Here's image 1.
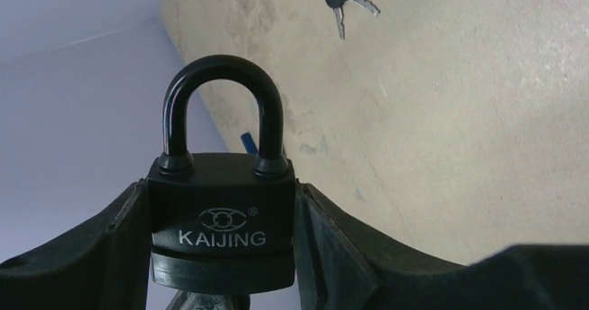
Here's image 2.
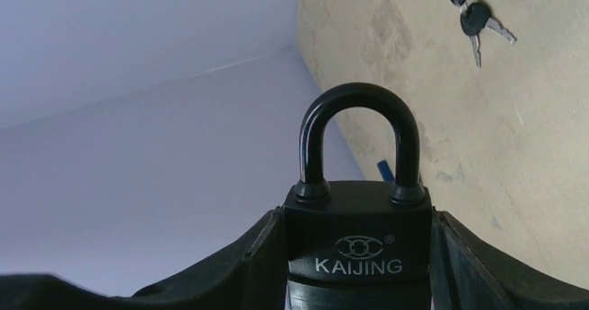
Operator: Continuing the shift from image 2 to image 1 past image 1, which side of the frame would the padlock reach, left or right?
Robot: Left.
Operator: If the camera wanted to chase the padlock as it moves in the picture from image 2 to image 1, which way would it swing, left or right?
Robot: Left.
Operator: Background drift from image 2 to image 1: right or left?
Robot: Left.
